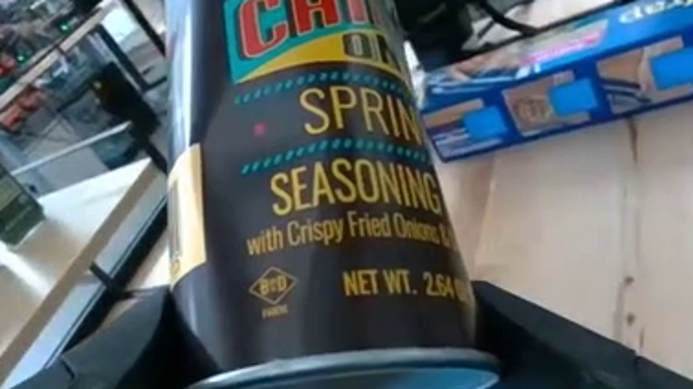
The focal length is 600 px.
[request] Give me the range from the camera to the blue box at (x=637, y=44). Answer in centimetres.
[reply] 41.9
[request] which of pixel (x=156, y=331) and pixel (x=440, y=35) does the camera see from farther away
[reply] pixel (x=440, y=35)
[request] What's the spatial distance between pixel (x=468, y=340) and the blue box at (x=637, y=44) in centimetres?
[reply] 39.4
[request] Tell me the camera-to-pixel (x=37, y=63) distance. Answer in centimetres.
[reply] 352.3
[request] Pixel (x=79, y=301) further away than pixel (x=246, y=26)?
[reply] Yes.
